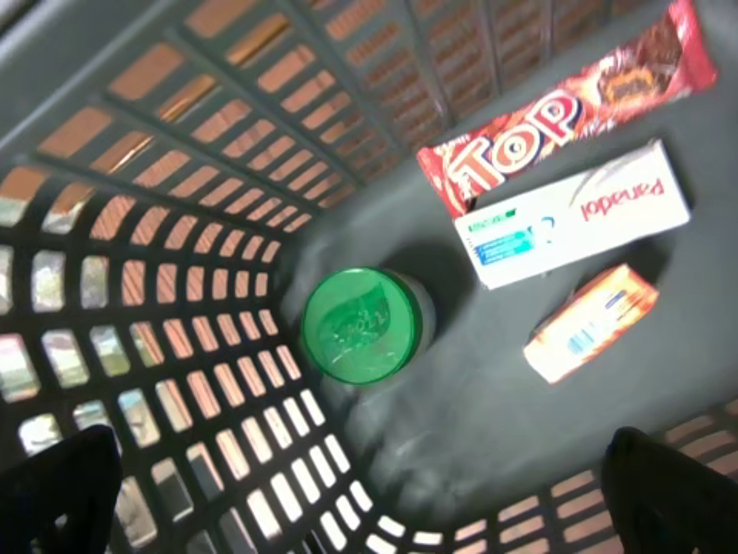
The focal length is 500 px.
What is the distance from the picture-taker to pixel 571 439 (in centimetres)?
32.1

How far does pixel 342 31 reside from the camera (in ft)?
0.664

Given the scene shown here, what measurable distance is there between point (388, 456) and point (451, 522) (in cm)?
5.9

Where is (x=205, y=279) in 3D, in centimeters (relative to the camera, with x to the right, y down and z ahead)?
(-10.0, 0.1, 30.3)

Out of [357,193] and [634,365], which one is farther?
[357,193]

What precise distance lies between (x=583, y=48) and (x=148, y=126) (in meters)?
0.264

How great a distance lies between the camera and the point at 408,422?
1.159 ft

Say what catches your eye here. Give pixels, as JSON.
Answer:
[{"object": "grey mesh basket", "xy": [96, 185]}]

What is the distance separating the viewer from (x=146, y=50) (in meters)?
0.163

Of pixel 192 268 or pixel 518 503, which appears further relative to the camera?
pixel 518 503

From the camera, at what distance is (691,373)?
11.90 inches

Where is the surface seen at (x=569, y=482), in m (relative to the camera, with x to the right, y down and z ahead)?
(0.121, 0.124, 0.303)

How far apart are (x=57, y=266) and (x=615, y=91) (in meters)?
0.319

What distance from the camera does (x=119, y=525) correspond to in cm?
18.9

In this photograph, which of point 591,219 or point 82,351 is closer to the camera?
point 82,351

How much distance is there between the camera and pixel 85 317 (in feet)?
0.729

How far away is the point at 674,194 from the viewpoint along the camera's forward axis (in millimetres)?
290

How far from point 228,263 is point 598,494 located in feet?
0.843
